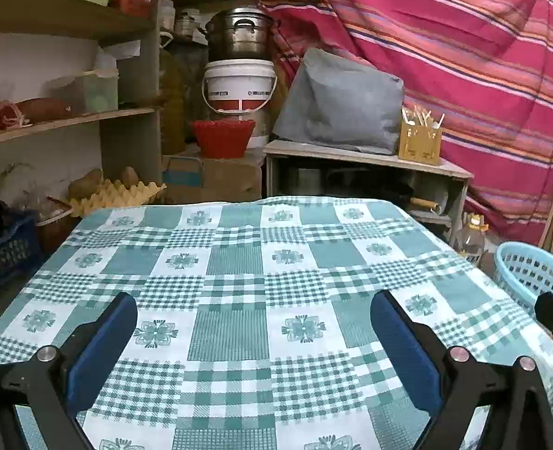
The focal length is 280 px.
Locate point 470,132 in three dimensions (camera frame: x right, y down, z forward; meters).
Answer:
(0.935, -0.421, 1.075)

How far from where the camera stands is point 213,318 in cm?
30.2

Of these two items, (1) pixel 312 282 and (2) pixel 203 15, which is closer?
(1) pixel 312 282

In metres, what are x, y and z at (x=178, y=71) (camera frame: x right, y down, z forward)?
(-0.382, -0.611, 0.972)

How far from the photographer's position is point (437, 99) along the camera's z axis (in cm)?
105.2

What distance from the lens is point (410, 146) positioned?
89.0 cm

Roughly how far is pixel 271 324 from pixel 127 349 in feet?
0.515

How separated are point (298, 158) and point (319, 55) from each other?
41.4cm

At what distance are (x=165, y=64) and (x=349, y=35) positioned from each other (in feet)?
2.682

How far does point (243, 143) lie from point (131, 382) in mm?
863

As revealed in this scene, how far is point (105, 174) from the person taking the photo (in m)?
0.921

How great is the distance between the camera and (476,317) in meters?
0.289

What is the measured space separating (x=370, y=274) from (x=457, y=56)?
126.7 cm

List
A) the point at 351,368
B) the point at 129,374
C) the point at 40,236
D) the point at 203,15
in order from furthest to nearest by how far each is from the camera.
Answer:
the point at 203,15 > the point at 40,236 > the point at 351,368 > the point at 129,374

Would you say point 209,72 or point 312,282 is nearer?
point 312,282

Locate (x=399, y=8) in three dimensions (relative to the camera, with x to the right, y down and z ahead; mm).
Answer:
(586, -965, 929)

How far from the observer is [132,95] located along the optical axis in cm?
78.2

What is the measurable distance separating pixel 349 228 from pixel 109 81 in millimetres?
725

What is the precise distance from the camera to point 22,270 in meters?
0.397

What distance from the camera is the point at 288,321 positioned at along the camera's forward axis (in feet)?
1.002

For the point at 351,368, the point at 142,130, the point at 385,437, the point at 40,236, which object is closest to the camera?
the point at 385,437

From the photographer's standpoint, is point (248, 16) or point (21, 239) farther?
point (248, 16)

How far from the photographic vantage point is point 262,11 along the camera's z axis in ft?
3.010
